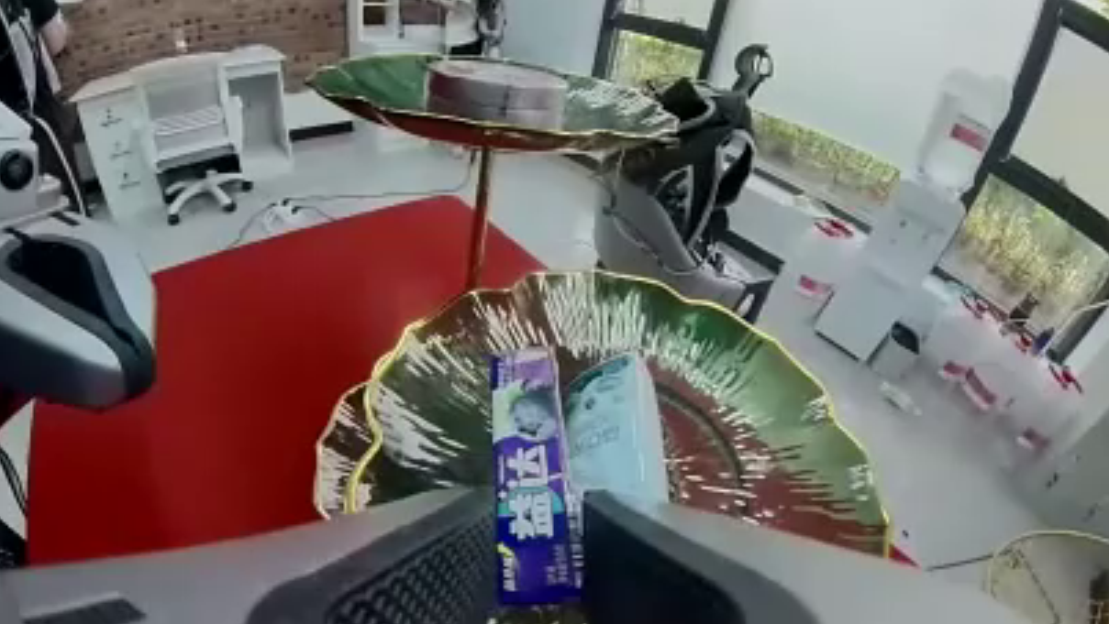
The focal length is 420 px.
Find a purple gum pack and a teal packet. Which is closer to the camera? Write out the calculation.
Purple gum pack: at (532, 490), depth ≈ 10.3 cm
Teal packet: at (620, 427), depth ≈ 13.4 cm
Compare the depths: 10.3 < 13.4
Closer to the camera: purple gum pack
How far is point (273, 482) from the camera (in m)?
0.273
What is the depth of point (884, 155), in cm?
186.5
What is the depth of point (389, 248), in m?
0.536
